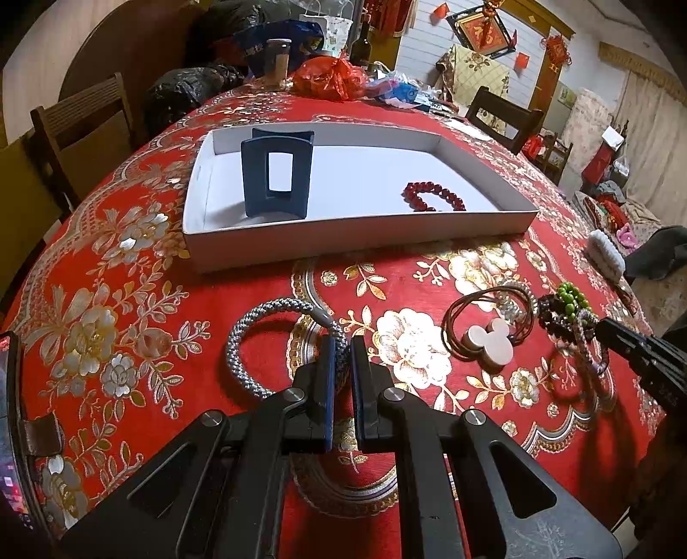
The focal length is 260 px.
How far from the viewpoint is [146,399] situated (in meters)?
0.098

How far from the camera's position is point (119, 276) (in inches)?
5.64

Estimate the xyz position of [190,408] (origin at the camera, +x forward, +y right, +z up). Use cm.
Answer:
(10.2, -7.1, -6.1)

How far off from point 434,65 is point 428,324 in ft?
10.091

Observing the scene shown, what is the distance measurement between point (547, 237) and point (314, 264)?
0.309 metres

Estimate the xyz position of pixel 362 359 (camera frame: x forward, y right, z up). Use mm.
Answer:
(104, 9, -31)

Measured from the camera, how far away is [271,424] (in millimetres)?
63

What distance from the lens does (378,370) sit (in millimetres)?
98

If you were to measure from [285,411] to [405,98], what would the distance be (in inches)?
32.08

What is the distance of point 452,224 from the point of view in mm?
194

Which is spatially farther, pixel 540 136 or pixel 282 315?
pixel 540 136

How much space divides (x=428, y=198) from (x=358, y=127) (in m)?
0.150

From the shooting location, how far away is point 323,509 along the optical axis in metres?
0.082

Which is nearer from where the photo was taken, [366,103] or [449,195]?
[449,195]

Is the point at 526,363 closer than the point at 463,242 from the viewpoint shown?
Yes

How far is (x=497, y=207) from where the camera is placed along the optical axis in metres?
0.279

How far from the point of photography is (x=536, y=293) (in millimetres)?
189

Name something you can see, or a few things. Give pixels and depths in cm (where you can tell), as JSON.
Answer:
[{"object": "grey braided rope bracelet", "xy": [258, 336]}, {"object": "red bead bracelet", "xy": [434, 196]}, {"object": "jar", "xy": [277, 62], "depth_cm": 57.8}, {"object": "white tray", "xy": [335, 241], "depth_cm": 17.0}]
